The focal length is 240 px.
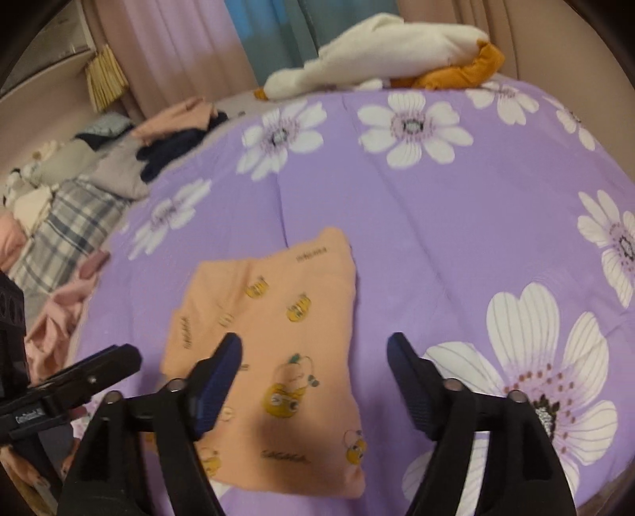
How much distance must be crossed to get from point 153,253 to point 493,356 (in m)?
0.557

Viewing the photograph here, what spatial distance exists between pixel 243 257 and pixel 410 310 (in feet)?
0.731

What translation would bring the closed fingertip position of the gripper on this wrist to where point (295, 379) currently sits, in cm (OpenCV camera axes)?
(-1.7, 4.4, 4.4)

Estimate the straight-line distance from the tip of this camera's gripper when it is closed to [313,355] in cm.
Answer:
6.1

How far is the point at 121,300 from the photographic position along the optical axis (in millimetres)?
360

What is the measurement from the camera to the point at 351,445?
0.136 meters

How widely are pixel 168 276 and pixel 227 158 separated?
36.5 centimetres

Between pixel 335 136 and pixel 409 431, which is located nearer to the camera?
pixel 409 431

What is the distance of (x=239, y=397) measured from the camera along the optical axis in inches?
6.93

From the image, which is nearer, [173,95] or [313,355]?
[313,355]

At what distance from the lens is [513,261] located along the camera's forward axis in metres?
0.200

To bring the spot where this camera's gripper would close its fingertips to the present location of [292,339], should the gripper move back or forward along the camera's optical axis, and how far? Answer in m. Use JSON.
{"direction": "forward", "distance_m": 0.066}

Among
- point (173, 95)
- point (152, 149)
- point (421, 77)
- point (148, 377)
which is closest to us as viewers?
point (148, 377)

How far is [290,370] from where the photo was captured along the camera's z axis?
0.179 m

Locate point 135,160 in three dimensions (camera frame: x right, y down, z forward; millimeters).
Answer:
(-708, -434, 687)

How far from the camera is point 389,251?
10.11 inches

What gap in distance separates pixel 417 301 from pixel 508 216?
182 millimetres

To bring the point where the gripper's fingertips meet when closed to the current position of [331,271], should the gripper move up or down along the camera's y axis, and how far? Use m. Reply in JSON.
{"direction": "up", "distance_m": 0.038}

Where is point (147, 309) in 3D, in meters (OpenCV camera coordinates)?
(-0.269, 0.059, 0.318)

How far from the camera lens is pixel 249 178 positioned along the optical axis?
478mm

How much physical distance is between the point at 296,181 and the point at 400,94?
1.113 ft

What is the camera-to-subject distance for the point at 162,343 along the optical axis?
0.266 meters

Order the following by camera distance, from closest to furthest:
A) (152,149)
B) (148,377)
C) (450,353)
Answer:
1. (450,353)
2. (148,377)
3. (152,149)

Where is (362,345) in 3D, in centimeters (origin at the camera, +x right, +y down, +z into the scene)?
(3.9, 6.2, 20.1)

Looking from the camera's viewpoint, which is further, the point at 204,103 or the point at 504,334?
the point at 204,103

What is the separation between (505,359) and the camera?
150mm

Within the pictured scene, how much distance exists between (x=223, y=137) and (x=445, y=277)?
645mm
